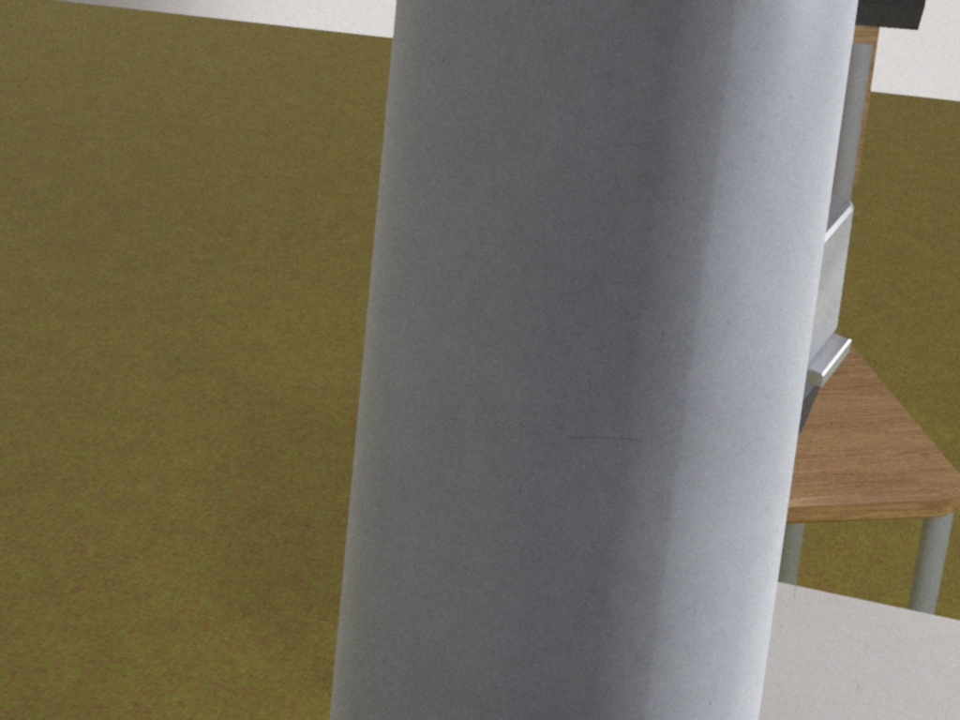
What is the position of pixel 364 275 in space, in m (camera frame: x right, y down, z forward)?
(-0.251, -0.184, 3.175)

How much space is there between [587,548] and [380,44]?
503.0 cm

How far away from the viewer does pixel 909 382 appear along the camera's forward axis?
276.4 cm

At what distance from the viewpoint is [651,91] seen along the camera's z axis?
0.771 ft

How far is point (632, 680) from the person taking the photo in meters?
0.251

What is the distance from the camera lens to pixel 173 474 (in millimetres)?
2370

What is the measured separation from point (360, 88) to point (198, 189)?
107.2 cm

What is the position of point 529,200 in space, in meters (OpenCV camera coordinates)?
(0.008, -0.026, 0.240)

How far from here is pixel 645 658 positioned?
9.87 inches

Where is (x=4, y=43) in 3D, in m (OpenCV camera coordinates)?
(-1.620, -1.077, 4.989)

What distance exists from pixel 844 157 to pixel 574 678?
1545 millimetres

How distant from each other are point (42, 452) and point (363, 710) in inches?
89.36

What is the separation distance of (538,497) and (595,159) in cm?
5.7

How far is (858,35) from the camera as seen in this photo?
1.662 meters

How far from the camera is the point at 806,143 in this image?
9.82 inches

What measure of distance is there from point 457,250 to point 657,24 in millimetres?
50

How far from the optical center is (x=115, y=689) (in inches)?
73.66

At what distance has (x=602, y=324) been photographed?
0.240 m
